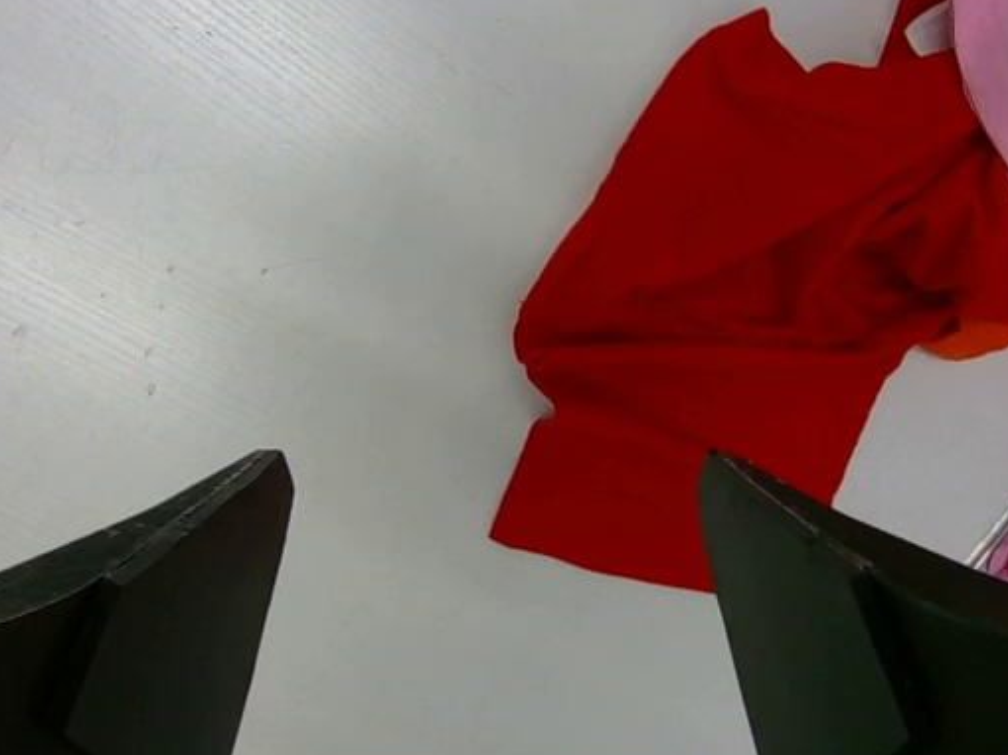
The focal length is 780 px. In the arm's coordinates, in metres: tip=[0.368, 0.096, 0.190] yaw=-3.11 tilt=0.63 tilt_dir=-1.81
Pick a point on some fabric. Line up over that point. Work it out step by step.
Fabric: pixel (793, 226)
Spot straight below the gripper: (410, 302)
Gap right in the picture ≈ 0.150 m
Gap up in the picture ≈ 0.031 m
Picture right, in the arm's axes = (cos(yaw), sin(yaw)) = (cos(-3.11), sin(-3.11)) = (-1.000, -0.032)
Picture up, in the arm's axes = (-sin(yaw), cos(yaw)) = (0.032, -1.000)
Move = gap right × picture right + gap up × picture up = 0.150 × (-1.000, -0.032) + 0.031 × (0.032, -1.000) = (-0.149, -0.036) m
New position = tip + move = (0.368, 0.096) + (-0.149, -0.036) = (0.219, 0.060) m
Length of the move = √((-0.149)² + (-0.036)²) = 0.153 m
Lined up before the move (within 0.02 m)? 0.153 ≥ 0.02, so no
